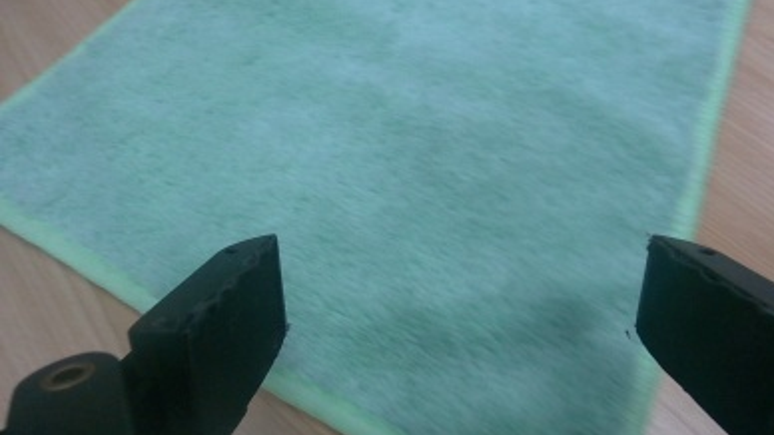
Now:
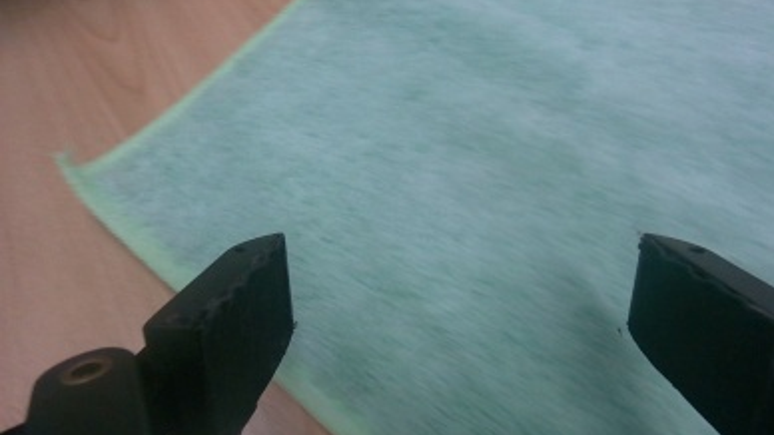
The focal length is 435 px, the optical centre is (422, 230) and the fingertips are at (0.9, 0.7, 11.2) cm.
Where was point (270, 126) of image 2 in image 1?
[120, 96]
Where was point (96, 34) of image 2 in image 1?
out of view
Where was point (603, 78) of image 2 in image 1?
[412, 34]
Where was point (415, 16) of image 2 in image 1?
out of view
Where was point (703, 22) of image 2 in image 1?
out of view
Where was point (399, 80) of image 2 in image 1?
[239, 49]
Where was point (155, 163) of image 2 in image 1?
[6, 137]
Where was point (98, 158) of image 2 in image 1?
out of view
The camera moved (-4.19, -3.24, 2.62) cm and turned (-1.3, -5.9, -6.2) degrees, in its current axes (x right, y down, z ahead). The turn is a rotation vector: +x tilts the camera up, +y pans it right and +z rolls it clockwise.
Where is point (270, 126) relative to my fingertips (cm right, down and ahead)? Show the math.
In image 1: (120, 96)
Lens distortion: small
Without the rotation = (120, 96) rotated by (1.3, 5.9, 6.2) degrees = (196, 66)
Parallax in x = 196 − 270 = -74 px
Pixels from centre = 196 − 422 = -226 px
Depth = (focal length × move right − pixels from centre × move ahead) ÷ parallax = (435 × (-4.19) − (-226) × 2.62) ÷ (-74) = (-1822.65 − (-592.12)) ÷ (-74) = -1230.53 ÷ (-74) = 16.6 cm
Right of the camera = (x − centre x) × depth ÷ focal length = (270 − 422) × 16.6 ÷ 435 = -5.8 cm
Down from the camera = (y − centre y) × depth ÷ focal length = (126 − 230) × 16.6 ÷ 435 = -4.0 cm
From the fingertips = (right, down, depth) − fingertips = (-5.8, -4.0, 16.6) − (0.9, 0.7, 11.2) = (-6.7, -4.7, 5.4) cm
If I closed now, would that point be between the fingertips? no
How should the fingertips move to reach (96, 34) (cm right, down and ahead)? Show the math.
In image 1: out of view, so can't triangulate
Estimated depth ≈ 19.5 cm
Right of the camera = (x − centre x) × depth ÷ focal length = (96 − 422) × 19.5 ÷ 435 = -14.6 cm
Down from the camera = (y − centre y) × depth ÷ focal length = (34 − 230) × 19.5 ÷ 435 = -8.8 cm
From the fingertips = (right, down, depth) − fingertips = (-14.6, -8.8, 19.5) − (0.9, 0.7, 11.2) = (-15.5, -9.5, 8.3) cm
If I closed now, would that point be between the fingertips? no
